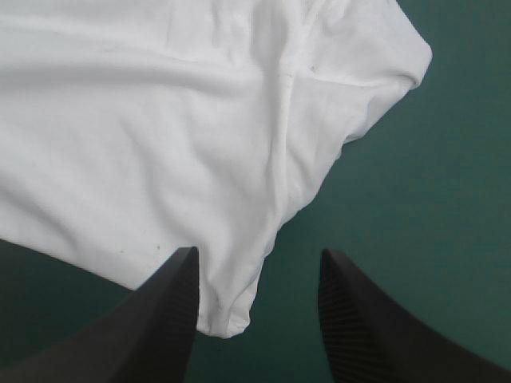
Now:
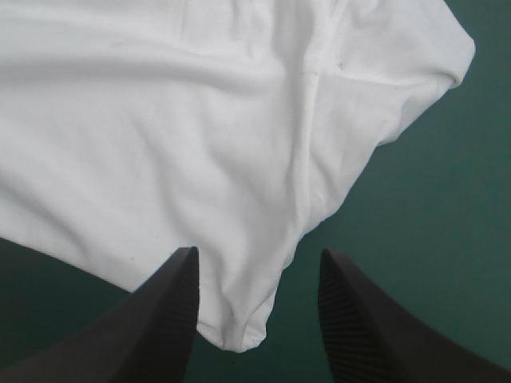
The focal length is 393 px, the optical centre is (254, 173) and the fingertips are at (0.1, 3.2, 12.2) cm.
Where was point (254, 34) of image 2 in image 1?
[234, 42]
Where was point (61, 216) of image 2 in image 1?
[52, 214]
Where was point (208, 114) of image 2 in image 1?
[193, 115]
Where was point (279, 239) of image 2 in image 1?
[260, 228]
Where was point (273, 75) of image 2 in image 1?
[252, 78]
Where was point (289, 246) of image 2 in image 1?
[269, 234]
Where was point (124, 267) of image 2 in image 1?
[113, 260]
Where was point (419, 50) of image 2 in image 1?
[381, 55]
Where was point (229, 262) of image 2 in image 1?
[214, 252]
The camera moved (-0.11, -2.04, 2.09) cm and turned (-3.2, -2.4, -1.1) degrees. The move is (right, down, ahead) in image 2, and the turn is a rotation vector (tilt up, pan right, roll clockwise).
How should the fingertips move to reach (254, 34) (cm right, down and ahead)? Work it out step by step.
In image 1: (234, 42)
Lens distortion: small
With the camera's turn undone = (234, 42) rotated by (3.2, 2.4, 1.1) degrees = (253, 17)
Shift in y = 17 - 34 = -17 px
Pixels from centre = 17 - 173 = -156 px
Depth = (focal length × move down - pixels from centre × move ahead) / shift = (393 × (-2.04) - (-156) × 2.09) / (-17) = (-801.72 - (-326.04)) / (-17) = -475.68 / (-17) = 28.0 cm
Right of the camera = (x - centre x) × depth / focal length = (254 - 254) × 28.0 / 393 = 0.0 cm
Down from the camera = (y - centre y) × depth / focal length = (34 - 173) × 28.0 / 393 = -9.9 cm
Offset = (right, down, depth) - fingertips = (0.0, -9.9, 28.0) - (0.1, 3.2, 12.2) = (-0.1, -13.1, 15.8) cm
Would closing now pinch that exact spot? no
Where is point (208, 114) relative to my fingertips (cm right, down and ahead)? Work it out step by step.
In image 1: (193, 115)
Lens distortion: small
With the camera's turn undone = (193, 115) rotated by (3.2, 2.4, 1.1) degrees = (211, 92)
Shift in y = 92 - 114 = -22 px
Pixels from centre = 92 - 173 = -81 px
Depth = (focal length × move down - pixels from centre × move ahead) / shift = (393 × (-2.04) - (-81) × 2.09) / (-22) = (-801.72 - (-169.29)) / (-22) = -632.43 / (-22) = 28.7 cm
Right of the camera = (x - centre x) × depth / focal length = (208 - 254) × 28.7 / 393 = -3.4 cm
Down from the camera = (y - centre y) × depth / focal length = (114 - 173) × 28.7 / 393 = -4.3 cm
Offset = (right, down, depth) - fingertips = (-3.4, -4.3, 28.7) - (0.1, 3.2, 12.2) = (-3.5, -7.5, 16.5) cm
Would closing now pinch that exact spot? no
